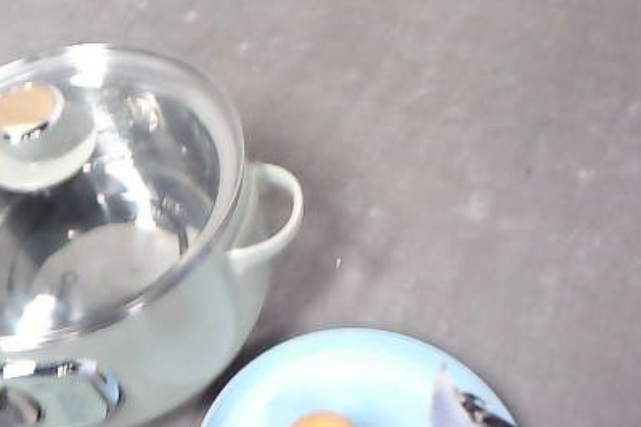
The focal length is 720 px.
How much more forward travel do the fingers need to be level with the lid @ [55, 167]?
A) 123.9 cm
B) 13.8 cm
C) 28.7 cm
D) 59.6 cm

C

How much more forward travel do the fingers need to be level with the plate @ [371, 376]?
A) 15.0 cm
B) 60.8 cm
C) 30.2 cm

C

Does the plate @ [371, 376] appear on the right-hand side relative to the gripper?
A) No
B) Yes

B

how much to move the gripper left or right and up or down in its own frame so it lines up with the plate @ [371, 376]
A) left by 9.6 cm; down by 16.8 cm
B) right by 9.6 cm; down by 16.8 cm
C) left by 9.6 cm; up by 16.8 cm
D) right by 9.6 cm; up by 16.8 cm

B

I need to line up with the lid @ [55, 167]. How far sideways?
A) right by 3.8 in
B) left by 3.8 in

B

